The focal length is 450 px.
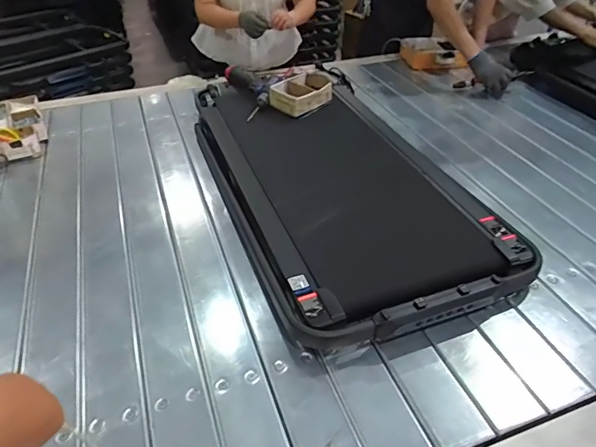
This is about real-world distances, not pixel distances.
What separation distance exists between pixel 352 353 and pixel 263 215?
362 millimetres

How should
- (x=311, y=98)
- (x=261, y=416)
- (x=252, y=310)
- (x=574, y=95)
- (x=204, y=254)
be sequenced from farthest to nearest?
(x=574, y=95), (x=311, y=98), (x=204, y=254), (x=252, y=310), (x=261, y=416)

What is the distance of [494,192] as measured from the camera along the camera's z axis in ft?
3.953

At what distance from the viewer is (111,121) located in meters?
1.580

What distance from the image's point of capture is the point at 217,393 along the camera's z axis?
2.461ft

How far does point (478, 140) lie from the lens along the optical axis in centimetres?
146.3

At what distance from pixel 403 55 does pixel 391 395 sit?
1.728 m

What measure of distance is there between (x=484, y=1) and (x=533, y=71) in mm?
507

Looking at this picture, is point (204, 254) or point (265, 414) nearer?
point (265, 414)

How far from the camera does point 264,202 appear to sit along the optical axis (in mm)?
1044

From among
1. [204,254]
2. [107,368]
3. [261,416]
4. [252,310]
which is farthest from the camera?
[204,254]

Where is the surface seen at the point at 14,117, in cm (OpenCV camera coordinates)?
(-94.4, -35.2, 149.6)

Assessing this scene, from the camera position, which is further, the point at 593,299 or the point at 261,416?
the point at 593,299

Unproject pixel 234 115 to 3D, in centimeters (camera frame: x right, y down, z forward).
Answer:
(-20.4, -34.5, 144.7)

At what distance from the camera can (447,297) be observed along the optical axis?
2.712ft

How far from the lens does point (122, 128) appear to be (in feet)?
5.062

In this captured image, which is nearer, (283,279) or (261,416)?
(261,416)

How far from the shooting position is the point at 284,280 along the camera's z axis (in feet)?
2.860

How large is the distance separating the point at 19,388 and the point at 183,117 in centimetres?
127.1

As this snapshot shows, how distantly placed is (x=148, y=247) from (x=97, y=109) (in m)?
0.827

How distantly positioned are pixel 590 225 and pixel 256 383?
0.928 meters

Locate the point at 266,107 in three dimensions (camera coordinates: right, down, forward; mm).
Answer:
(-103, -372, 1455)

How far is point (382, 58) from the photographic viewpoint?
2.107 meters
